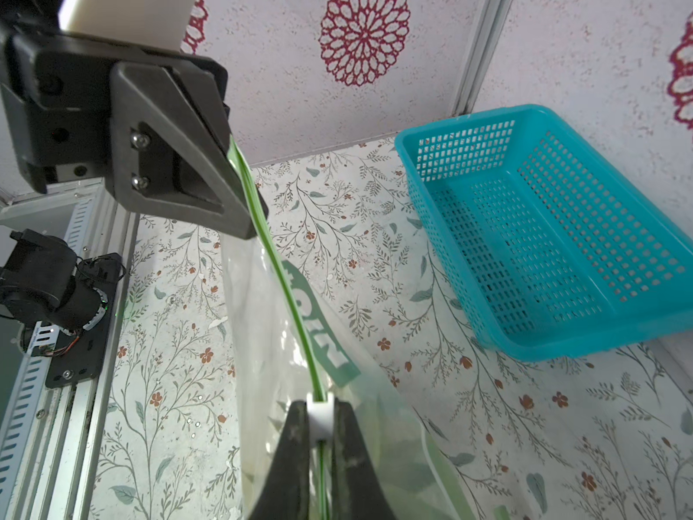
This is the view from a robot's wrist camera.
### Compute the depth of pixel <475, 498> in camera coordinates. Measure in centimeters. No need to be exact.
33 cm

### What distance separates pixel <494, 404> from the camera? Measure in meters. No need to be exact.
0.38 m

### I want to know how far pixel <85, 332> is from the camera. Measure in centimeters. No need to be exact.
41 cm

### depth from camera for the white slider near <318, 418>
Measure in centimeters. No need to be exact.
9 cm

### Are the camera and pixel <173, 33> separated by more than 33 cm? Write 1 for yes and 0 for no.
0

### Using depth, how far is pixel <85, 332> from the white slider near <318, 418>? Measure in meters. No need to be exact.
0.50 m

